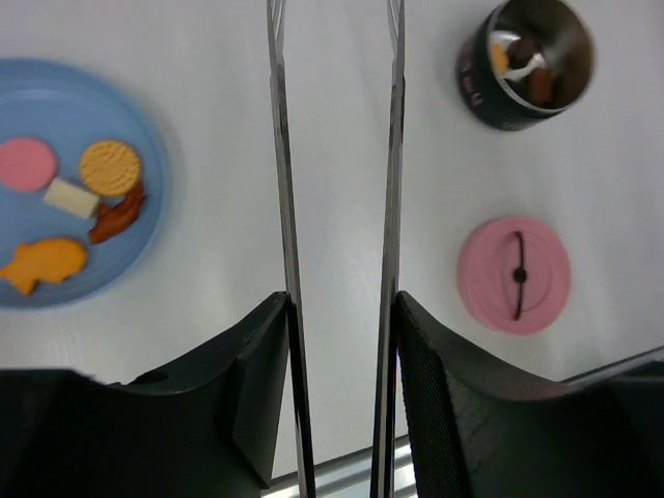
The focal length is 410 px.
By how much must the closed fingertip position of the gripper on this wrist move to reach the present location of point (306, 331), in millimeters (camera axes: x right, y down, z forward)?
(-30, 57, 231)

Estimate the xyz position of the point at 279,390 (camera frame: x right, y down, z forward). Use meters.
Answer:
(-0.018, 0.045, 0.128)

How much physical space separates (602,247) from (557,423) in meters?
0.50

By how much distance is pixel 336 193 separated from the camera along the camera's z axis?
0.39 m

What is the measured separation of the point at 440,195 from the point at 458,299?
4.24 inches

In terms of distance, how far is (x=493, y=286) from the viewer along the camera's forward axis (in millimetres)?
407

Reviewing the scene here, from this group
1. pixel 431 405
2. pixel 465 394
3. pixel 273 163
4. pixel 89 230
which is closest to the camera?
pixel 465 394

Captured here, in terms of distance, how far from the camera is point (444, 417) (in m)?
0.08

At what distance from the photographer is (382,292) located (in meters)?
0.39

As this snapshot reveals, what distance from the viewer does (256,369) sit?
9.6 cm

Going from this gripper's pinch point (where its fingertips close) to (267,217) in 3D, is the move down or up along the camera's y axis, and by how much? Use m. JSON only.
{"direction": "up", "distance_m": 0.049}

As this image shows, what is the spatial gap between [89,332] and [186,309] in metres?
0.08

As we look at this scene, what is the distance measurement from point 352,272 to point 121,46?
0.29 metres

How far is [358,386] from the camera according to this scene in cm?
38.8

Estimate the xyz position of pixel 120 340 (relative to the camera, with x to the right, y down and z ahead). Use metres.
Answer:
(-0.186, 0.078, 0.345)

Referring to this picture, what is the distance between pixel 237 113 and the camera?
37.6 cm

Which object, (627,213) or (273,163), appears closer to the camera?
(273,163)

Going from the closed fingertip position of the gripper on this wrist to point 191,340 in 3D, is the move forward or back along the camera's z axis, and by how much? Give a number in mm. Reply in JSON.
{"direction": "forward", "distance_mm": 208}

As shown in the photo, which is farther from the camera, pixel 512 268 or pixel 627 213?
pixel 627 213

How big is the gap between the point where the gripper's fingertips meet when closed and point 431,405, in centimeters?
6.5

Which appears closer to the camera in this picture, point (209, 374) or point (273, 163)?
point (209, 374)

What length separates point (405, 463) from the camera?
0.39 meters

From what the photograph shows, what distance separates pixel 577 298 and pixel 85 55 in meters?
0.54

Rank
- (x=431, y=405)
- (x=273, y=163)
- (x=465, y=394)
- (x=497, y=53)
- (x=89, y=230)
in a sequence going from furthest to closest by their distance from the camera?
1. (x=497, y=53)
2. (x=273, y=163)
3. (x=89, y=230)
4. (x=431, y=405)
5. (x=465, y=394)

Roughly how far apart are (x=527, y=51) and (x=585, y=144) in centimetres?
12.6

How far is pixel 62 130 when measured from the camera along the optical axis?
0.34 meters

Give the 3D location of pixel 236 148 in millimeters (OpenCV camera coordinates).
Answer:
(-94, -93, 374)
